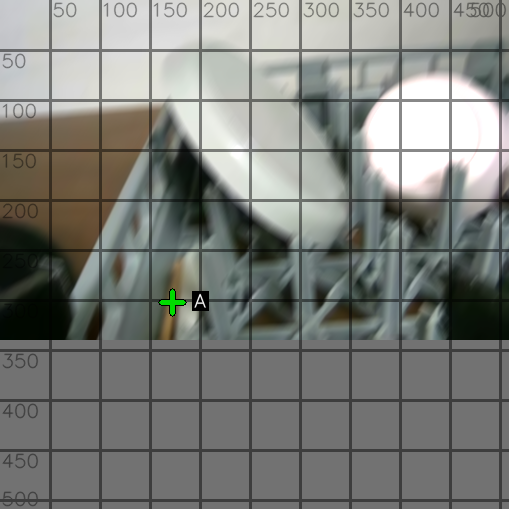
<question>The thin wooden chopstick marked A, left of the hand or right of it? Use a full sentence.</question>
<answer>Measured against the claw, the thin wooden chopstick marked A lies left.</answer>
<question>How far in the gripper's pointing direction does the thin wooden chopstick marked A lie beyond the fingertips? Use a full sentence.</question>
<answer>Ignoring sideways offset, the thin wooden chopstick marked A is ahead of the fingertips along the approach axis by 13.3 cm.</answer>
